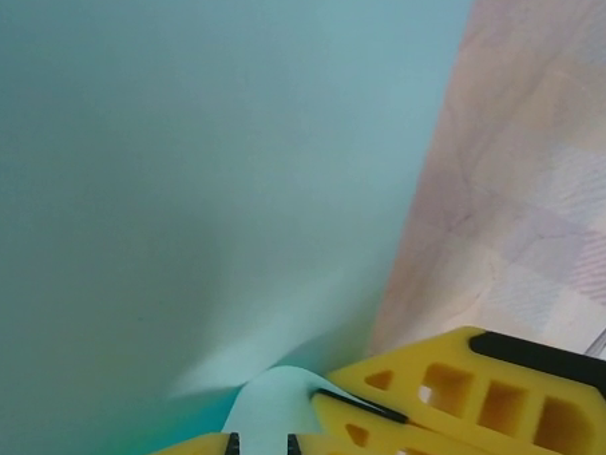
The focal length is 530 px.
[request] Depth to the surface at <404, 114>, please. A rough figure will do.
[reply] Along the camera's viewing axis, the surface at <404, 114> is 110 mm out.
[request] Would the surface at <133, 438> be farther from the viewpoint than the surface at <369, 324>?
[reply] No
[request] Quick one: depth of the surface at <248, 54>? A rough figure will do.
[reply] From where the picture was taken, the surface at <248, 54> is about 74 mm away.
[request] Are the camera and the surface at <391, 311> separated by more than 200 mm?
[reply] No
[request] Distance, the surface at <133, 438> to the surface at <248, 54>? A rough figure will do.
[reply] The 3D distance between the surface at <133, 438> and the surface at <248, 54> comes to 68 mm.
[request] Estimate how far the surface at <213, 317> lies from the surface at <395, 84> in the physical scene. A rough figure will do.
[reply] The straight-line distance between the surface at <395, 84> and the surface at <213, 317> is 56 mm.
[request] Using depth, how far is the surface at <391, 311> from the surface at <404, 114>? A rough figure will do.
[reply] The distance from the surface at <391, 311> to the surface at <404, 114> is 60 mm.
